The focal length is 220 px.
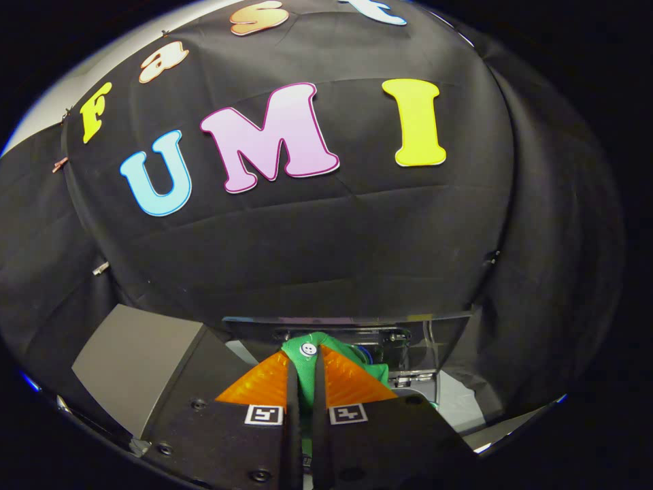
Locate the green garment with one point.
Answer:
(305, 370)

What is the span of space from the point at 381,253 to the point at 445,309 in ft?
1.747

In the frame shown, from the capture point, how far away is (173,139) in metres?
0.510

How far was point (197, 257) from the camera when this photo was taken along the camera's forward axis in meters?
0.780

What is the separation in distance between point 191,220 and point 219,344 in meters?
0.543

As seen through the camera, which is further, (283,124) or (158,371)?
(283,124)

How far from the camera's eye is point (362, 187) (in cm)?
62.3

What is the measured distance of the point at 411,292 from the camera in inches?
33.80

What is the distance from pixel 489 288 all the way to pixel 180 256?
1.316 meters

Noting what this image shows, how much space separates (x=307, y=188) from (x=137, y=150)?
65.8 centimetres

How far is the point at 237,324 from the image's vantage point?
1.054 ft

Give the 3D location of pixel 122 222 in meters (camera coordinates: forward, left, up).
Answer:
(0.672, 0.892, 0.129)

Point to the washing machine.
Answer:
(411, 344)

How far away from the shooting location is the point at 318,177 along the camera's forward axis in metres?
0.610

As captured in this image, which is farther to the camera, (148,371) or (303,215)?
(303,215)

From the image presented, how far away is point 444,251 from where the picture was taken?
73.9 centimetres

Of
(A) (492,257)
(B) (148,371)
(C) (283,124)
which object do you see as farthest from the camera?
(A) (492,257)

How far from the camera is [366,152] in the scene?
1.848 ft

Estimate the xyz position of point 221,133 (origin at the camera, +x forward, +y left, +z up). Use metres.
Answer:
(0.522, 0.296, 0.379)
